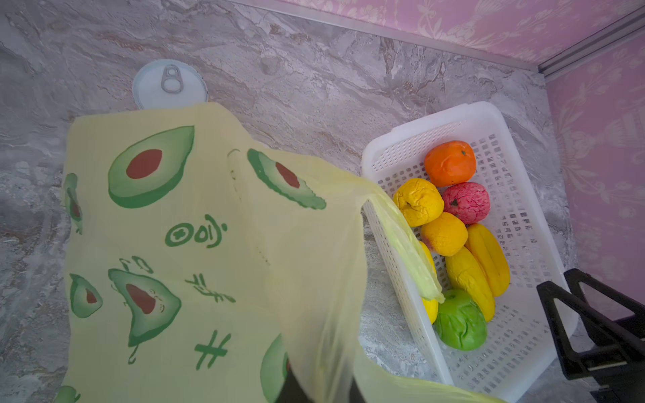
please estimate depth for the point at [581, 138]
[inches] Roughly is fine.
22 in

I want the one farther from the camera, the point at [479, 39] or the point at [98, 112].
the point at [479, 39]

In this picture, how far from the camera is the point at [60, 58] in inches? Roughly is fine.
11 in

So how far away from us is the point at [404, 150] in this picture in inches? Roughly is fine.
14 in

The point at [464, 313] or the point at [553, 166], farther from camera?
the point at [553, 166]

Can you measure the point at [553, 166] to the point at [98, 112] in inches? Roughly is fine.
35 in

